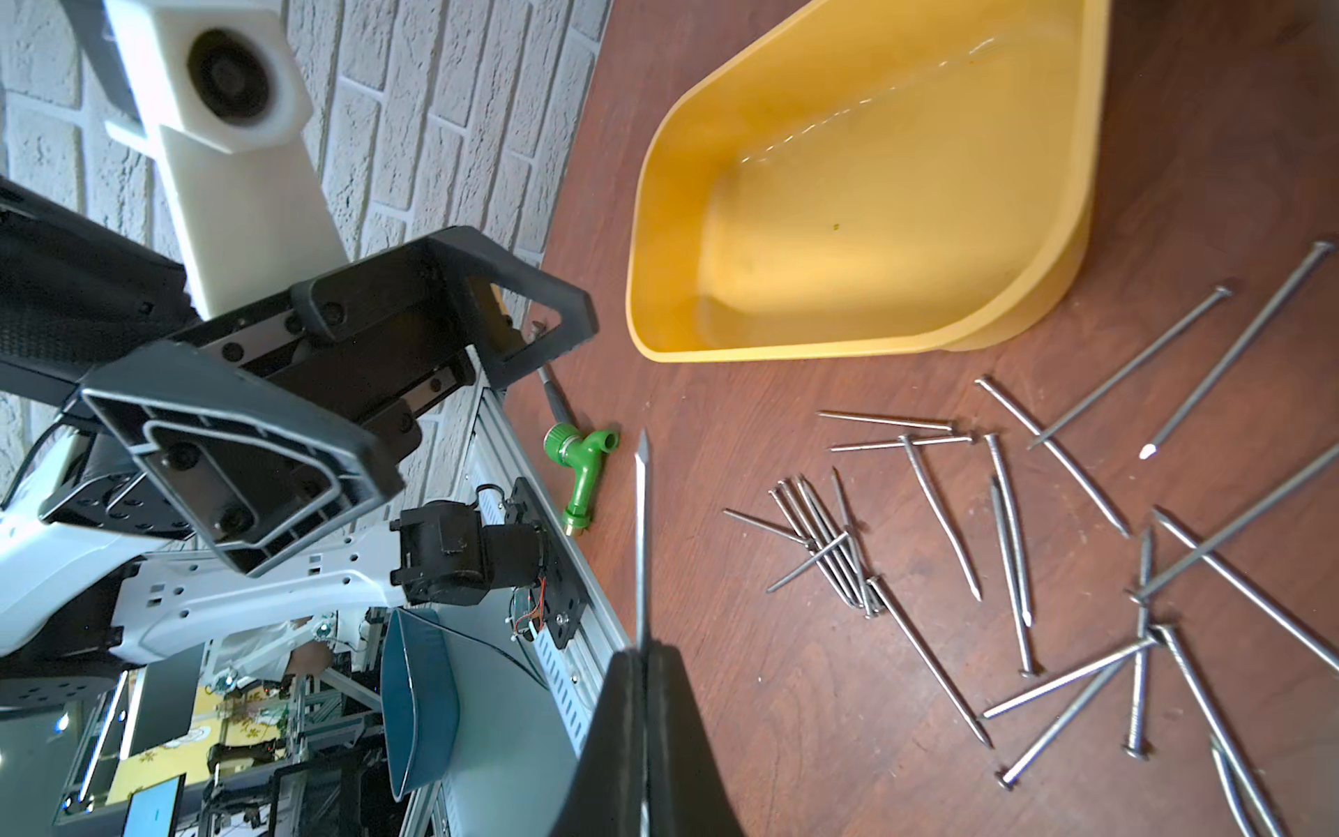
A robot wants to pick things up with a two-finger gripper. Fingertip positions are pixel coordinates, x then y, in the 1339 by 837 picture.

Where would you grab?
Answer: [[566, 475], [596, 419]]

